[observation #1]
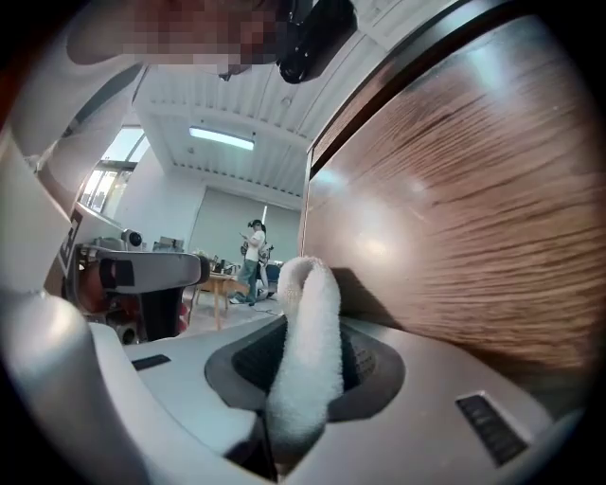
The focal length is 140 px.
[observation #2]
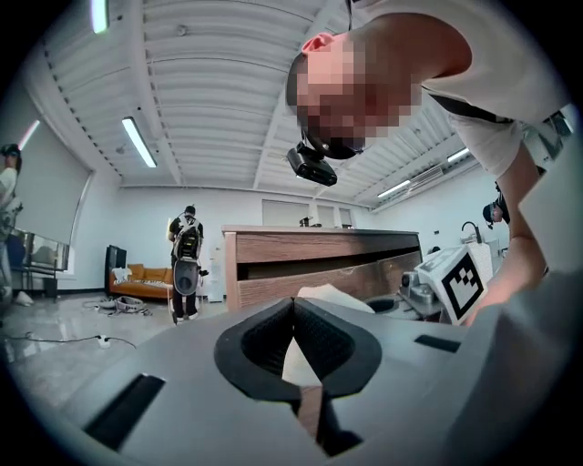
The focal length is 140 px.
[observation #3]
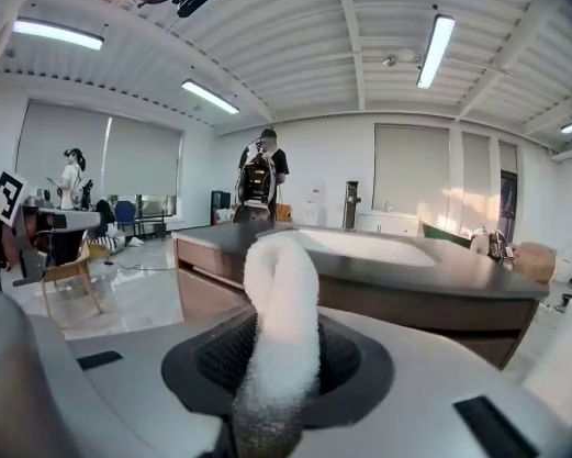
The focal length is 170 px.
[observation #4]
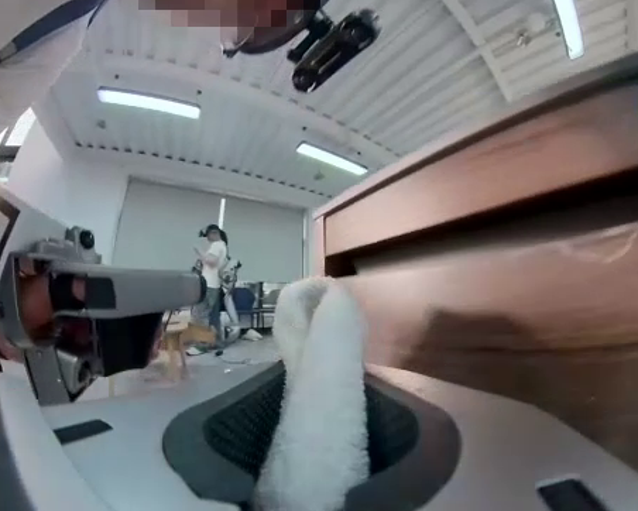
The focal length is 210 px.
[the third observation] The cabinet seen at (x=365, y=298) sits twenty-two centimetres from the camera.
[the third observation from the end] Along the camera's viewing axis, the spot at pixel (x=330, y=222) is four hundred sixty-six centimetres out.
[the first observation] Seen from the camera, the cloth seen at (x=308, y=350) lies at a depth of eight centimetres.
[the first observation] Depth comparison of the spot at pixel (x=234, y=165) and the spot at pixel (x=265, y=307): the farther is the spot at pixel (x=234, y=165).
